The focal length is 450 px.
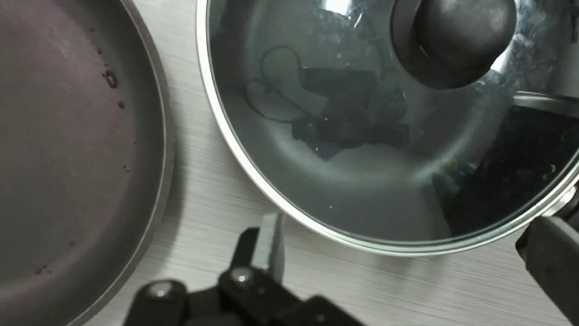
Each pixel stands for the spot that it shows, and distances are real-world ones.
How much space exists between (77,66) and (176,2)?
0.276 feet

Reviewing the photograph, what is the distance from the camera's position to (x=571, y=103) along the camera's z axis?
274mm

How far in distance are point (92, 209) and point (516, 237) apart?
13.49 inches

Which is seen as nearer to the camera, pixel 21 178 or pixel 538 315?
pixel 21 178

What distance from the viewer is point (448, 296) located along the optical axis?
371 mm

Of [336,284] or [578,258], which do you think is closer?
[578,258]

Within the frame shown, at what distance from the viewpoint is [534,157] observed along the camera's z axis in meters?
0.287

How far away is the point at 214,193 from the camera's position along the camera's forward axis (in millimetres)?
352

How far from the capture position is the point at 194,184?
35.0 cm

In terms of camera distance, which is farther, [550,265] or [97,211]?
[97,211]

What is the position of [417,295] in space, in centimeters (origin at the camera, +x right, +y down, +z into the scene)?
(10.9, 11.2, 36.9)

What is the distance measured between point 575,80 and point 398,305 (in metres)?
0.217

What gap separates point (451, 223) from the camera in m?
0.290

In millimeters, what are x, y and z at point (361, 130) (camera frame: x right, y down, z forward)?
(57, -26, 351)

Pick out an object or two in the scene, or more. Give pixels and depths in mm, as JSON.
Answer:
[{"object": "lidded pot", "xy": [356, 161], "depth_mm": 354}]

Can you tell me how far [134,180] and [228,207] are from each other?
2.81 inches

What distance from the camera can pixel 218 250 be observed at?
35.6 cm

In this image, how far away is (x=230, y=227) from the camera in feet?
1.165
